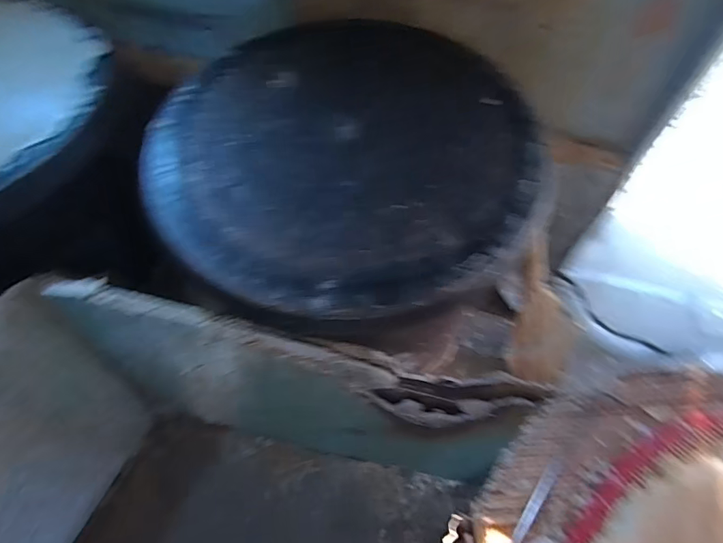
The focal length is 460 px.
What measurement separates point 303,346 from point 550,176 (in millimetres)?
452

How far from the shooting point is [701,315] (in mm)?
1265

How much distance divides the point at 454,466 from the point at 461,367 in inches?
10.50

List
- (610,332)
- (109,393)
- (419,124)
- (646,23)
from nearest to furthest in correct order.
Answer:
(419,124), (646,23), (109,393), (610,332)

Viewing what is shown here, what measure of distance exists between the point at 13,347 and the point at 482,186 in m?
0.82

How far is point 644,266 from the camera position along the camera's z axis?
1.32m

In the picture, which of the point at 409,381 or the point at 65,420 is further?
the point at 65,420

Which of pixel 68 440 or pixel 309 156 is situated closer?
pixel 309 156

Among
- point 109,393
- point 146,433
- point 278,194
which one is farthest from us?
point 146,433

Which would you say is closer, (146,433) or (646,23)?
(646,23)

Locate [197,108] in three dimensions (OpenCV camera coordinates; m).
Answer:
(-0.275, -0.267, 0.791)

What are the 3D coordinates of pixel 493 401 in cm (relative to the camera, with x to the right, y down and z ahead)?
(20.8, 20.8, 70.0)

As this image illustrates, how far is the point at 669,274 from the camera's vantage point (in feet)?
4.25

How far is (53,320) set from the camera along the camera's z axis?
819 mm

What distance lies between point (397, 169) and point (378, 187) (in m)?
0.05

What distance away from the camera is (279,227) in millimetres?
640

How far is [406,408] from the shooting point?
770mm

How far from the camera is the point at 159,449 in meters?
1.14

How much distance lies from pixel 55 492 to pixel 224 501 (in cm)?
36.9

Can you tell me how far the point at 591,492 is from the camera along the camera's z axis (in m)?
0.53

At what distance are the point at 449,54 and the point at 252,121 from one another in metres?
0.36

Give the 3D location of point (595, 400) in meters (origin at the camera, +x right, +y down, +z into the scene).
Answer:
(0.315, 0.176, 0.601)

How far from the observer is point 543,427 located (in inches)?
22.74
